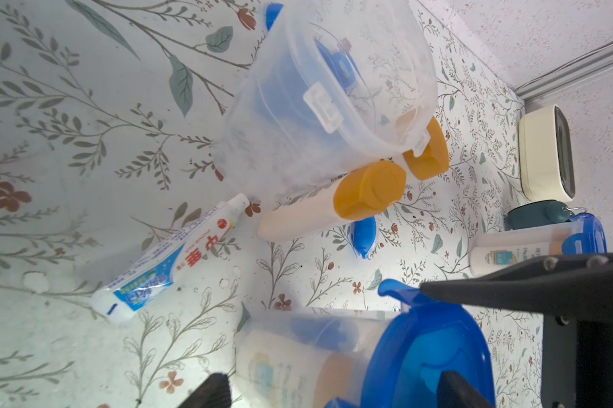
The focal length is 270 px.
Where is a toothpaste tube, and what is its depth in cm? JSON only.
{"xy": [167, 261], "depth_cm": 16.6}
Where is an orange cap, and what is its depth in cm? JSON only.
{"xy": [371, 187], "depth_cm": 13.2}
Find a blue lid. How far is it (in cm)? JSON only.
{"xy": [588, 239], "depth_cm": 32.4}
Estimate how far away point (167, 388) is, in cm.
16.9
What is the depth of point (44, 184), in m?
0.146
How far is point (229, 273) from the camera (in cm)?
19.9
